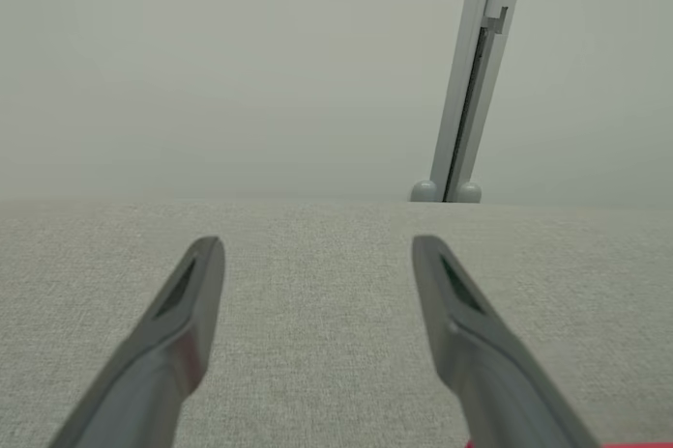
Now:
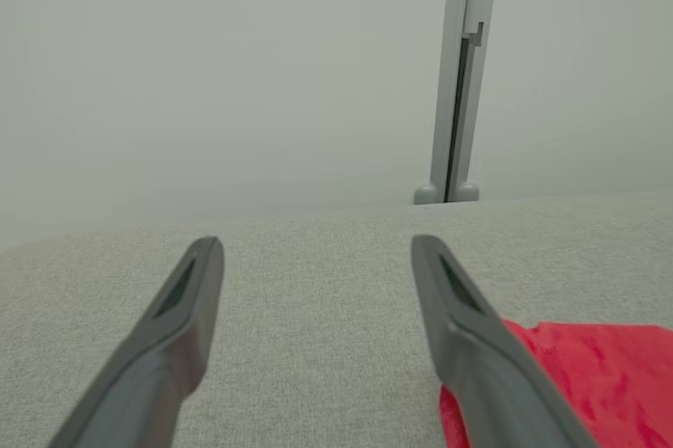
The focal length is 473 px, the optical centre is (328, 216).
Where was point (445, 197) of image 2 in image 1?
[444, 196]
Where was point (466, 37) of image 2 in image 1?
[486, 24]
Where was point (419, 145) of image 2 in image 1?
[422, 137]
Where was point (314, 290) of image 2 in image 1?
[292, 295]
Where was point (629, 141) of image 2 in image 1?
[645, 155]
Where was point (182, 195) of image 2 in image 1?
[157, 168]
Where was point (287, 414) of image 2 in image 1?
out of view
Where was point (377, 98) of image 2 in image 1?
[382, 81]
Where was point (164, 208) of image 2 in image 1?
[137, 180]
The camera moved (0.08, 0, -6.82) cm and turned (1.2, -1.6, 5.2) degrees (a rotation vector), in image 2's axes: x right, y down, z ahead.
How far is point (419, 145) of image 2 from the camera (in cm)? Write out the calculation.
Match in image 1: (422, 137)
Lens distortion: small
With the camera's turn undone = (422, 137) rotated by (-1.2, 1.6, -5.2) degrees = (428, 138)
Disparity in x = 428 - 419 = 9 px, too small to triangulate
Depth by eye: about 79.6 cm
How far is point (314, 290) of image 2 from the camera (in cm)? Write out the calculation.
Match in image 1: (292, 295)
Lens distortion: small
With the camera's turn undone = (292, 295) rotated by (-1.2, 1.6, -5.2) degrees = (313, 307)
Disparity in y = 307 - 290 = 17 px
Pixels from centre = 307 - 216 = 91 px
Depth = (focal length * move down - pixels from centre * move ahead) / disparity = (473 * 0 - 91 * (-6.82)) / 17 = (0 - (-620.62)) / 17 = 620.62 / 17 = 36.5 cm
